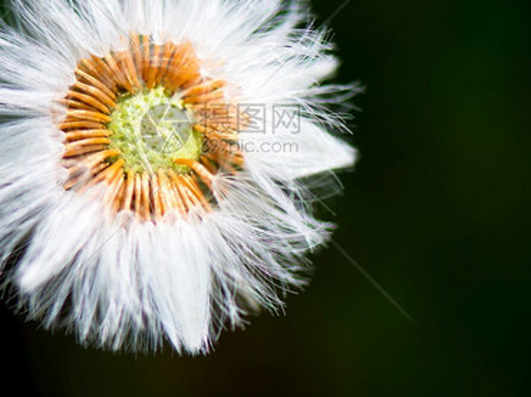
the point at (488, 144) depth from viewpoint (metres):
0.084
the point at (9, 96) depth from viewpoint (metres):
0.064
the white feathery seed depth from viewpoint (metres):
0.064
the flower center seen at (148, 131) depth from viewpoint (metres):
0.067
